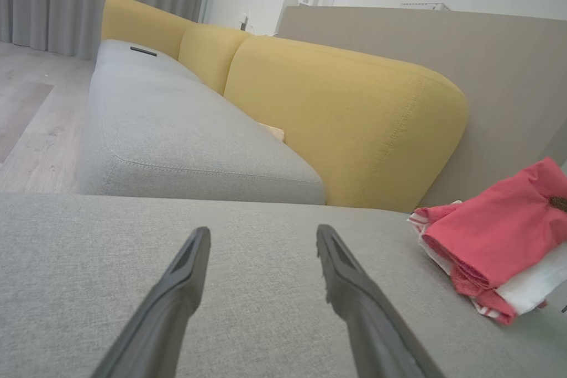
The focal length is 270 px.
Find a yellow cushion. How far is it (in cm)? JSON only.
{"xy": [368, 111], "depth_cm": 69.6}
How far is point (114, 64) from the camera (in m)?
1.117
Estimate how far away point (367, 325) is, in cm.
6.6
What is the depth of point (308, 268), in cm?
27.4
